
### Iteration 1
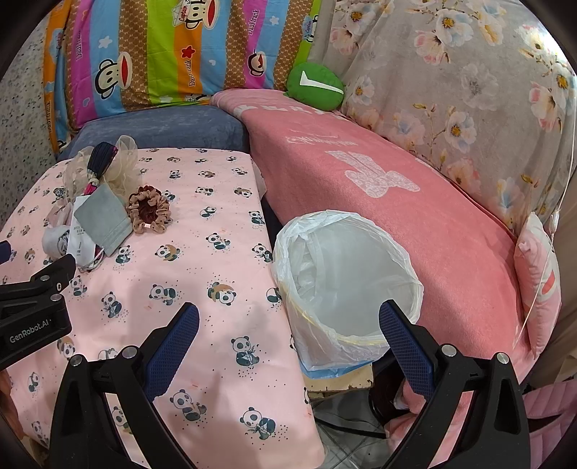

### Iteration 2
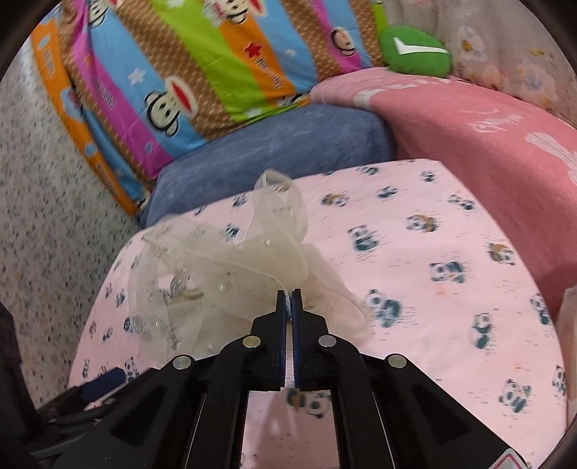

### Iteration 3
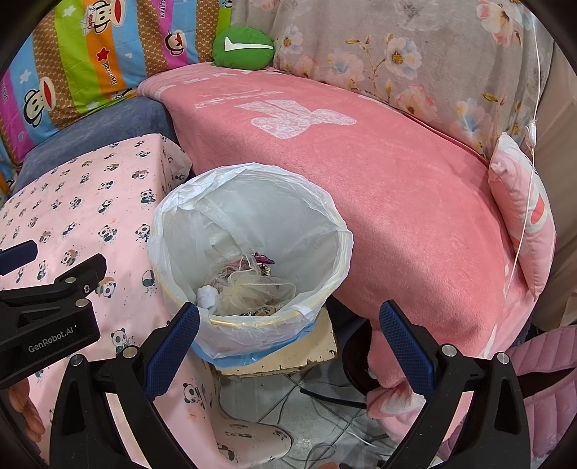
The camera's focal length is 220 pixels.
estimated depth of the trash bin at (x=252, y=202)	37.2 centimeters
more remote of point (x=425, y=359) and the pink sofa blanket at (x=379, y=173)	the pink sofa blanket at (x=379, y=173)
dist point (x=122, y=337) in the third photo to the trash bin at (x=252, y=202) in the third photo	28.6 centimeters
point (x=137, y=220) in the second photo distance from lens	72.6 centimeters
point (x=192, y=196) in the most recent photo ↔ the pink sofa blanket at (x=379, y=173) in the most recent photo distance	30.3 centimeters
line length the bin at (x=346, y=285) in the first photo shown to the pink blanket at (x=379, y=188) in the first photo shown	24.3 centimeters
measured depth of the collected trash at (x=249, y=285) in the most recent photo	38.3 centimeters
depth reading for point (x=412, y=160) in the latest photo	41.3 centimeters
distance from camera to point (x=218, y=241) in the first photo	31.9 centimeters
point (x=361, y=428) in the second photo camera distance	4.0 centimeters
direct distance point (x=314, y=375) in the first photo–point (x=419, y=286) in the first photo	22.2 centimeters
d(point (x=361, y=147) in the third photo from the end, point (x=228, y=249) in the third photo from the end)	63.8 centimeters
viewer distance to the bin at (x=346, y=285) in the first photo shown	48.4 centimeters
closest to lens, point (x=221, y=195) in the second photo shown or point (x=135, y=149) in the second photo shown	point (x=221, y=195) in the second photo shown
